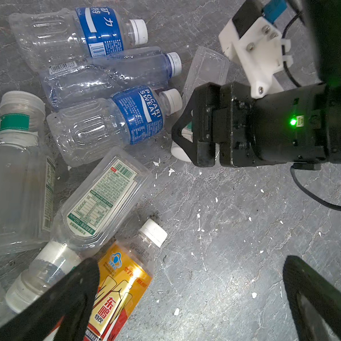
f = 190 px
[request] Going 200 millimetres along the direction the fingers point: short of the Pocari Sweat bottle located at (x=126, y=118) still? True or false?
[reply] false
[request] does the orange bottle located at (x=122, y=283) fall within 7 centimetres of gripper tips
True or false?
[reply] false
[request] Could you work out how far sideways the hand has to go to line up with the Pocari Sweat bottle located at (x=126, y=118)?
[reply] left 7.4 centimetres
